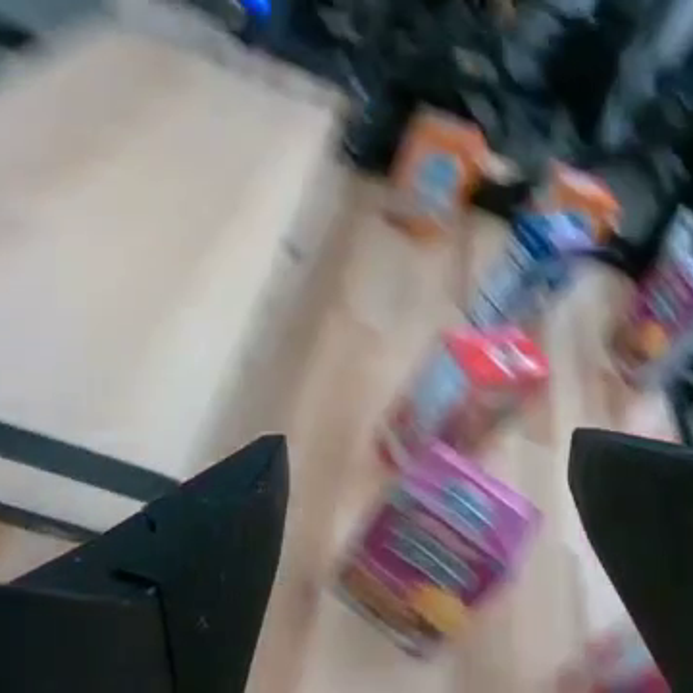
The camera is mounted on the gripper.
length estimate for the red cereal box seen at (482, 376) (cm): 13.2
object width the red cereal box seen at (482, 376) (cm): 6.4
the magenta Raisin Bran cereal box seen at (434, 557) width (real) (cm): 7.0
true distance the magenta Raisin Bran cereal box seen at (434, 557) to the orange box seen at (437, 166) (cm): 49.3
